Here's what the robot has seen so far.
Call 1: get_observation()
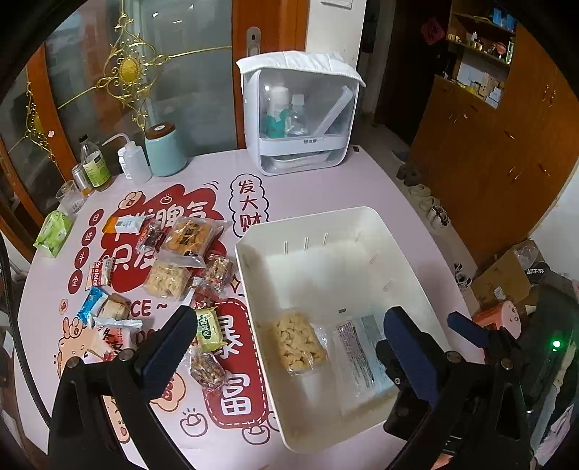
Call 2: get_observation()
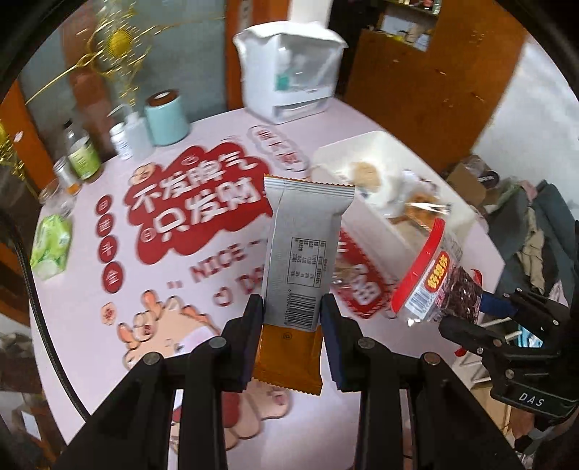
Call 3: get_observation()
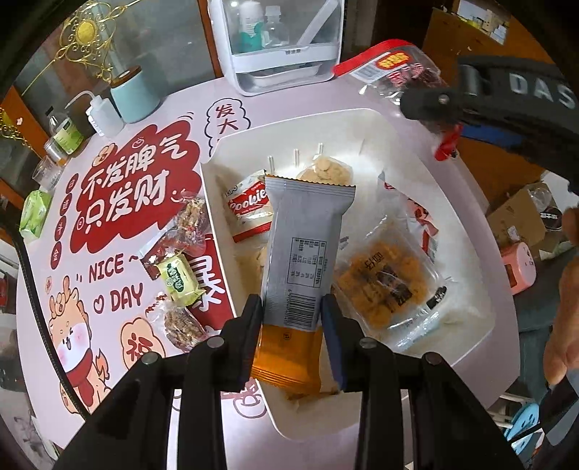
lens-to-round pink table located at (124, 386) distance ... 1.9 inches.
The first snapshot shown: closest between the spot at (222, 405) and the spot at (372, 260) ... The spot at (222, 405).
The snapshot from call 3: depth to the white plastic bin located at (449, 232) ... 7.9 inches.
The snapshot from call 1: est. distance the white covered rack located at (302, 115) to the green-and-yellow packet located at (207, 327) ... 18.5 inches.
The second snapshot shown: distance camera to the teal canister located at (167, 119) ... 16.9 inches.
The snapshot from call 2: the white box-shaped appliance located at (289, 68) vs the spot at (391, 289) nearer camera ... The spot at (391, 289).
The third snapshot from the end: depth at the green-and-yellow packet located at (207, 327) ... 11.8 inches.
